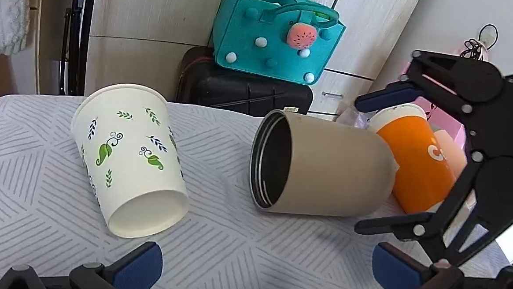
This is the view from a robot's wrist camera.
If a robot mixed up left and right and fetched what it thought was the right one of the orange cup at 418,156 and the tan cup at 322,165 in this image, which would it bring, the orange cup at 418,156 or the tan cup at 322,165?
A: the tan cup
B: the orange cup
A
To group a napkin with the leaf-print paper cup at 130,156, which side of the photo, right or left, should it be placed on?
A: left
B: right
A
If the orange cup at 418,156 were nudged slightly to the left from the camera's view, would the orange cup at 418,156 and the tan cup at 322,165 end up further apart or closer together?
A: further apart
B: closer together
B
